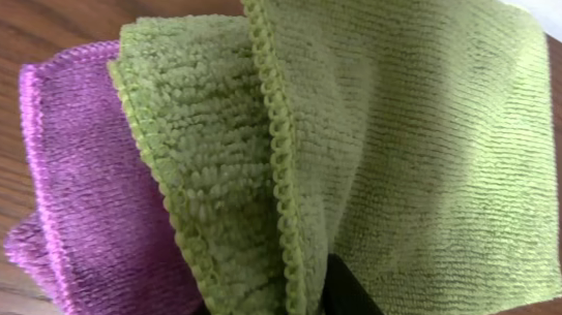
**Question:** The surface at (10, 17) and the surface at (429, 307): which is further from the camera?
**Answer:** The surface at (10, 17)

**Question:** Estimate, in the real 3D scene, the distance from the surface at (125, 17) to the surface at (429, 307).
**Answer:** Around 18.9 cm

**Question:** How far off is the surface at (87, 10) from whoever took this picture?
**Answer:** Around 16.4 cm

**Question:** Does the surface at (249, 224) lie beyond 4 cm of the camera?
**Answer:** Yep

